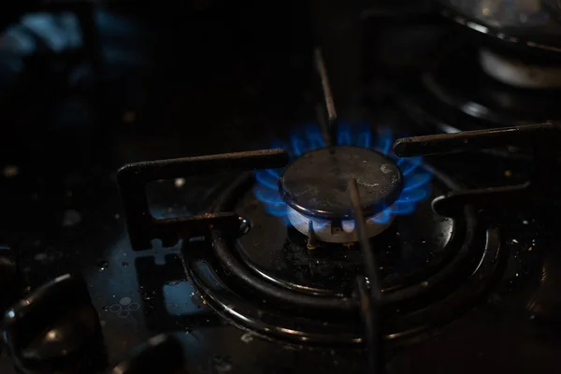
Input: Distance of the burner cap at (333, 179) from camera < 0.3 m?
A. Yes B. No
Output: B.
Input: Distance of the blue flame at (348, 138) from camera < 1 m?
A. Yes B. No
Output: A.
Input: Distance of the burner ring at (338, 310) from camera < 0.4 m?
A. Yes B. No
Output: B.
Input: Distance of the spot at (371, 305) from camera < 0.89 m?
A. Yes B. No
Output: A.
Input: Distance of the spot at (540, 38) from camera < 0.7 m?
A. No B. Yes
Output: B.
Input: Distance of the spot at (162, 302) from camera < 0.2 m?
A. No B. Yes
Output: A.
